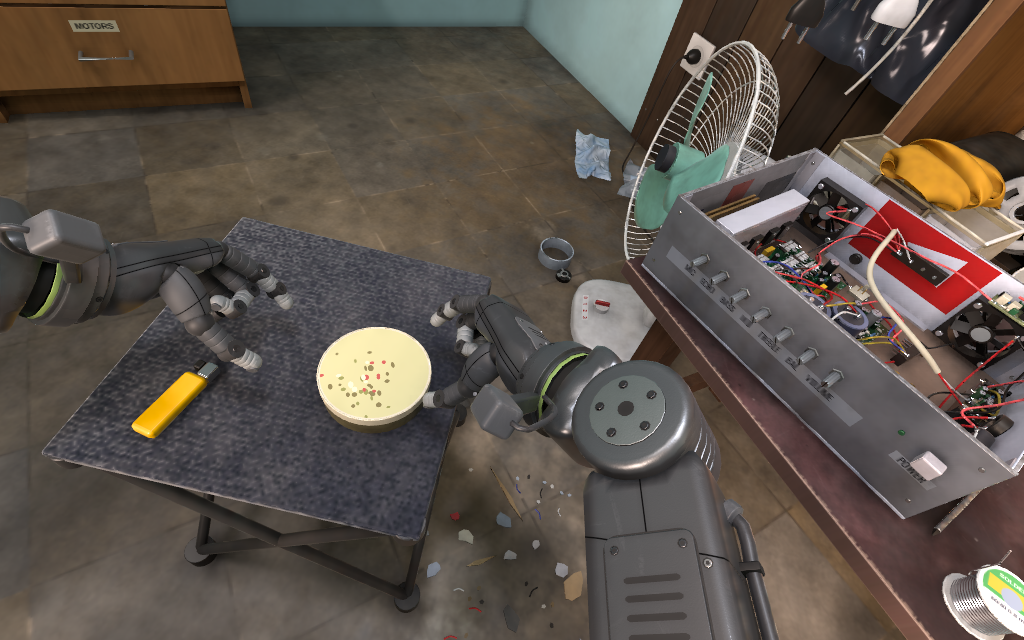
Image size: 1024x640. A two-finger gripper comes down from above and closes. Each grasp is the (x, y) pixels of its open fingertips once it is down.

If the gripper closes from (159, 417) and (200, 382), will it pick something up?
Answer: No

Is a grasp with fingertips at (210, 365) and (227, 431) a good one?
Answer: No

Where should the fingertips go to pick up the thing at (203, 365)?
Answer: [[158, 390], [202, 409]]

